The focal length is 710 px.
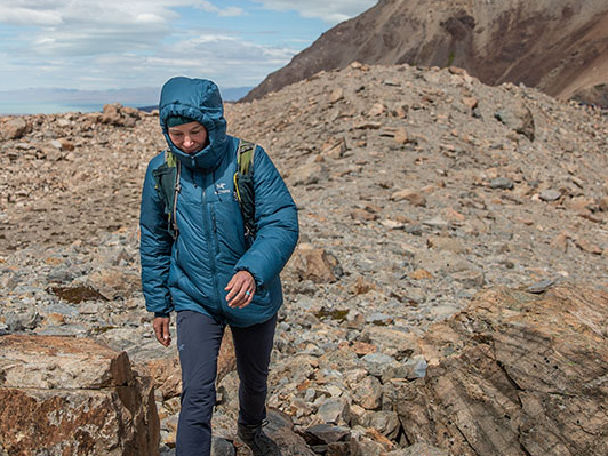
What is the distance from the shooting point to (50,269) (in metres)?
9.66

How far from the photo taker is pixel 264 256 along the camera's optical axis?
405 centimetres

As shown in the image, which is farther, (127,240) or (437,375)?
(127,240)

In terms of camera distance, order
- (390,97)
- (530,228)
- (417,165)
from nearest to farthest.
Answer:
(530,228)
(417,165)
(390,97)

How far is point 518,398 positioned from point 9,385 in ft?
12.4

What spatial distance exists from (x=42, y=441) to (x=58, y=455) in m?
0.12

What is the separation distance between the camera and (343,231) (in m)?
12.1

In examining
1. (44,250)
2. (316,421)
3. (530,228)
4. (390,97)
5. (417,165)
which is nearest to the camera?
(316,421)

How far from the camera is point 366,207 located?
1357 centimetres

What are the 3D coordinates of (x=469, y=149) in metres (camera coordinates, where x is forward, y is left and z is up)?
(18.81, -4.27, 2.10)

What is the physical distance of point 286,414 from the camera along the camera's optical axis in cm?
608

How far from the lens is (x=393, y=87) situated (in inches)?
881

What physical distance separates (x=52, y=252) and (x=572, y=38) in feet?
242

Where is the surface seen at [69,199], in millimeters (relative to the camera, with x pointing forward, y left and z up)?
(17245, 5818, 719)

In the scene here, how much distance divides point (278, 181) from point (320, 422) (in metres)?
2.52

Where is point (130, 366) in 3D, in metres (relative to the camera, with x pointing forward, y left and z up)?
(4.41, 1.07, -0.84)

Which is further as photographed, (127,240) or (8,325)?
(127,240)

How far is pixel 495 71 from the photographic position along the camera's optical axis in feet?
259

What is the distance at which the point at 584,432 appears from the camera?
5.33m

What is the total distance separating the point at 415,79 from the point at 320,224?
13.1 metres

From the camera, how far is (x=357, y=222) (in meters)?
12.8

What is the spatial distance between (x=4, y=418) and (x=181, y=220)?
1.43 metres

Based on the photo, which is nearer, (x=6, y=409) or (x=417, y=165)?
(x=6, y=409)
